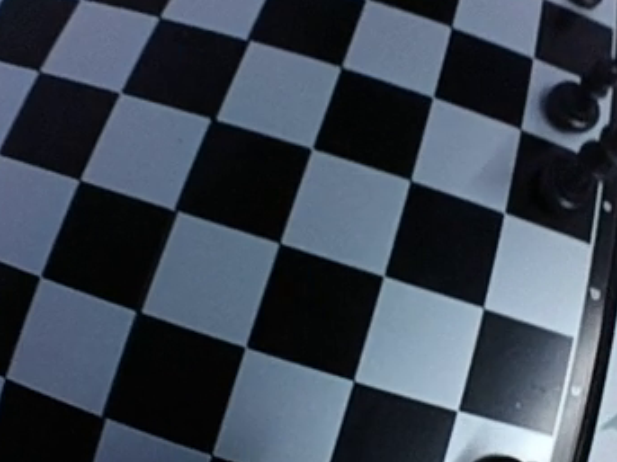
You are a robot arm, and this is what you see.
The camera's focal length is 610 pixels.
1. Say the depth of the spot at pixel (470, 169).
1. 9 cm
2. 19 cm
2. 19 cm
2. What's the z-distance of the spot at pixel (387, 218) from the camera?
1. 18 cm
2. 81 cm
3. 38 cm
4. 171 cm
1. 18 cm
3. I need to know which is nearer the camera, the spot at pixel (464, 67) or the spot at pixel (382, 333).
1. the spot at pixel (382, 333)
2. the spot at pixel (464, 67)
1. the spot at pixel (382, 333)
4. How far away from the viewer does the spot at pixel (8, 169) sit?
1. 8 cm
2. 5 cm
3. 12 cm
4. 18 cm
4. 18 cm
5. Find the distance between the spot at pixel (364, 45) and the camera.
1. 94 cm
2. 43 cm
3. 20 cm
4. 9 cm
3. 20 cm
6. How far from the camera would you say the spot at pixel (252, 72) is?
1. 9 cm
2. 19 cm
2. 19 cm
